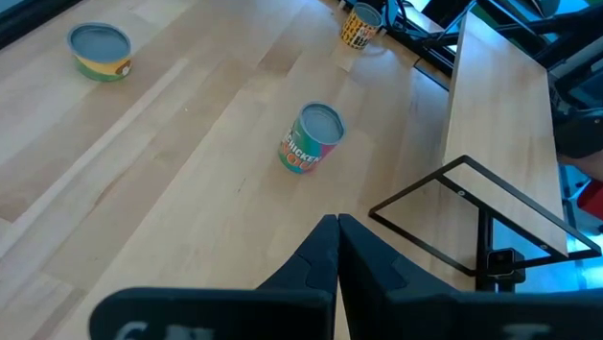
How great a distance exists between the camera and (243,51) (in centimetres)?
50.8

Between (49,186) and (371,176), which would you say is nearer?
(49,186)

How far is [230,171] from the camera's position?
0.41m

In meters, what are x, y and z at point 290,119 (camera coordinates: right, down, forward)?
(-0.016, -0.078, 0.485)

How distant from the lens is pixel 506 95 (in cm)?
48.8

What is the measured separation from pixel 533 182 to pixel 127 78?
55.8 centimetres

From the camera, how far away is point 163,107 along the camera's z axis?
409 mm

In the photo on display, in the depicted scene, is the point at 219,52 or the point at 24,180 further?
the point at 219,52

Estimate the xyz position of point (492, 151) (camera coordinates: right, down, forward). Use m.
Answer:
(0.252, -0.025, 0.404)

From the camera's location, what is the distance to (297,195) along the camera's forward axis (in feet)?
1.41

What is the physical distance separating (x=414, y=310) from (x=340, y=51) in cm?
62.2

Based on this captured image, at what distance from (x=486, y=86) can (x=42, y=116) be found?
0.59m

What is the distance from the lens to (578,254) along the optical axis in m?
0.37

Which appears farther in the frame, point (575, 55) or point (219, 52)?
point (575, 55)

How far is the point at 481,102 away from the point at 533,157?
4.24 inches

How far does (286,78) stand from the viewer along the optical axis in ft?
1.71

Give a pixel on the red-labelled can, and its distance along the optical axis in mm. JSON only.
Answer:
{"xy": [309, 138], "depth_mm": 381}

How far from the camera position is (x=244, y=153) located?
0.43 m
